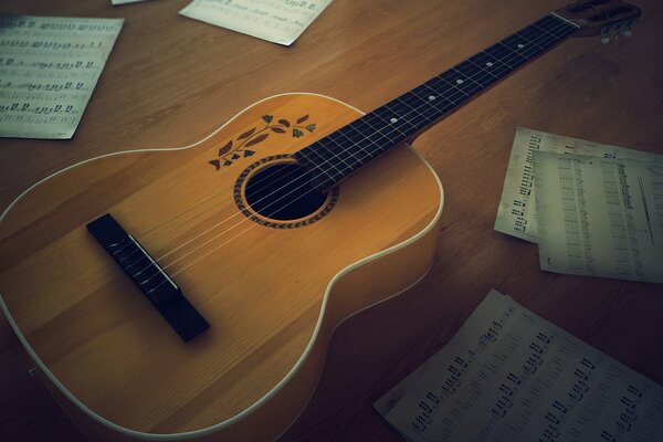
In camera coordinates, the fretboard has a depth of 846 mm.
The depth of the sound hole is 786 mm.
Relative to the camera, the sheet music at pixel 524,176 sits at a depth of 909 mm.
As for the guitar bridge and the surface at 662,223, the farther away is the surface at 662,223.
